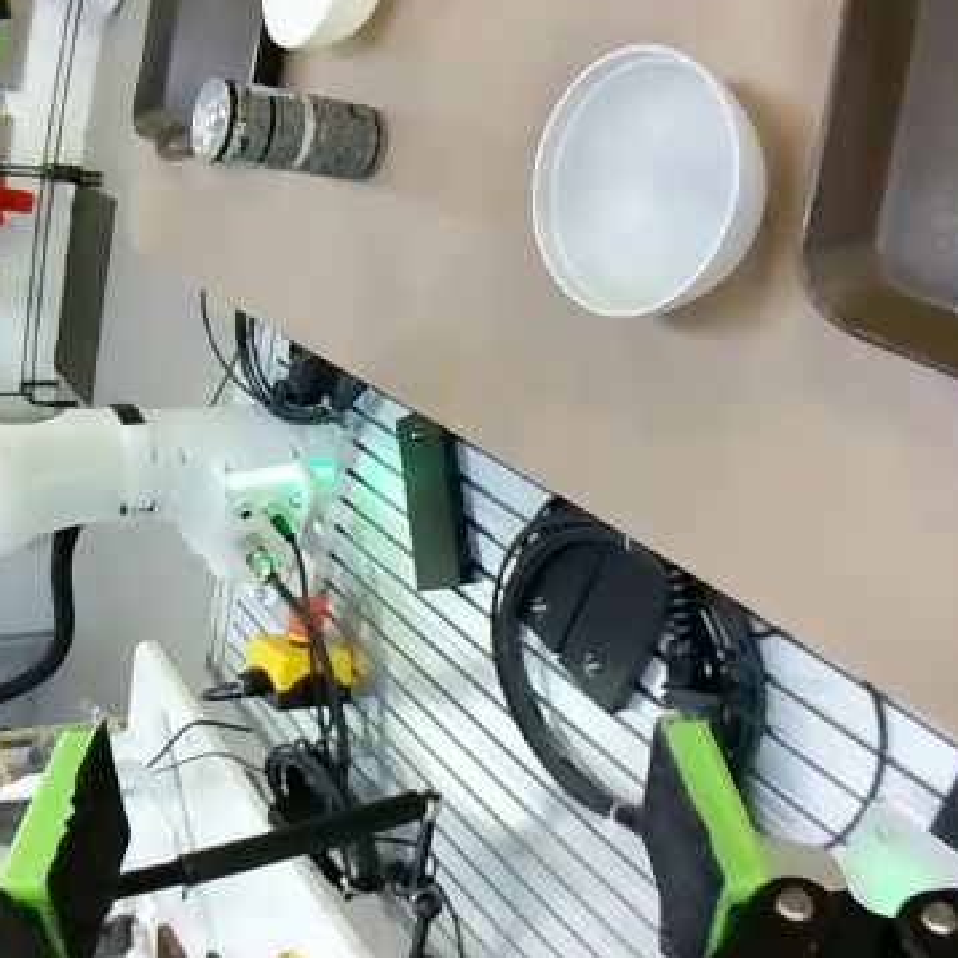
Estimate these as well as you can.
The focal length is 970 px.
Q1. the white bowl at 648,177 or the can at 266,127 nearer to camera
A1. Between the white bowl at 648,177 and the can at 266,127, the one that comes first in depth is the white bowl.

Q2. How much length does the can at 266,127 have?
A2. Lengthwise, the can at 266,127 comes in at around 124 millimetres.

